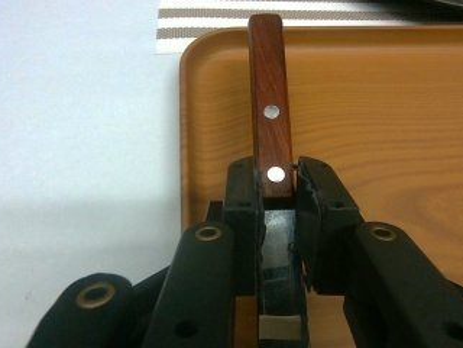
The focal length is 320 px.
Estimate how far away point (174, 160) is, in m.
0.149
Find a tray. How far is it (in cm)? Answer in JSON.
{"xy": [423, 100], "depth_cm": 17.9}
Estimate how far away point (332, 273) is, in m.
0.078
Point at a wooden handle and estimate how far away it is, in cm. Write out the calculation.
Location: (266, 50)
Opposite edges: (252, 108), (288, 106)
Size in pixels = √((288 − 252)² + (108 − 106)²) = 36 px
Physical size ≈ 1.2 cm
Distance from the camera = focal length × physical size ÷ size in pixels = 320 × 1.2 ÷ 36 = 10.7 cm
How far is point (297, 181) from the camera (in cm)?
9.5
